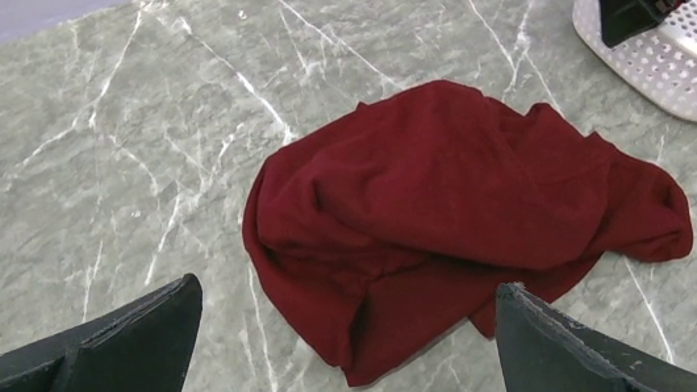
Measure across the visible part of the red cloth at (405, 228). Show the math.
True span ≈ 28.4 cm
Edges: (263, 287), (610, 143)
Apparent span = √((610 - 263)² + (287 - 143)²) = 376 px
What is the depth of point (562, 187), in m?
0.37
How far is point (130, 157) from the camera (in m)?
0.45
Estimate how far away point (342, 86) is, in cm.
49.1
